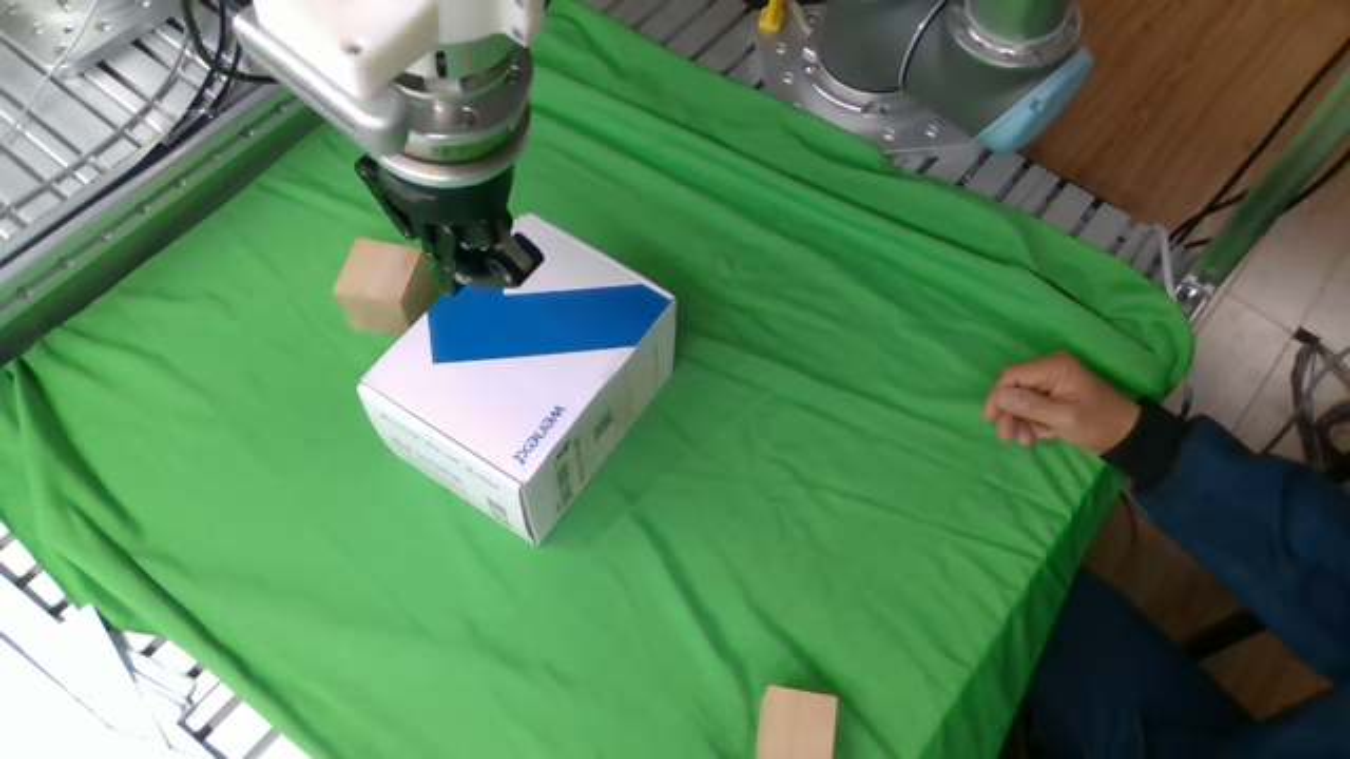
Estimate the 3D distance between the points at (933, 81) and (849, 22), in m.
0.103
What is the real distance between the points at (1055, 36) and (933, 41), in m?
0.116
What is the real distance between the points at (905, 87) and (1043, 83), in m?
0.137
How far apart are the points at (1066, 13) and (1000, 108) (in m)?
0.101
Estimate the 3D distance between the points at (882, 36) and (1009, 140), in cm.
15.5
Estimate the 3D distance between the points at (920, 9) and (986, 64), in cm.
9.8
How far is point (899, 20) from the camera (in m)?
0.906
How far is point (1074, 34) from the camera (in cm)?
83.3
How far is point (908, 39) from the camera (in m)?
0.906
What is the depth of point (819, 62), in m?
1.019
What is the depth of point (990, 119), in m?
0.886
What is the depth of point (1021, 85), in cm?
85.0
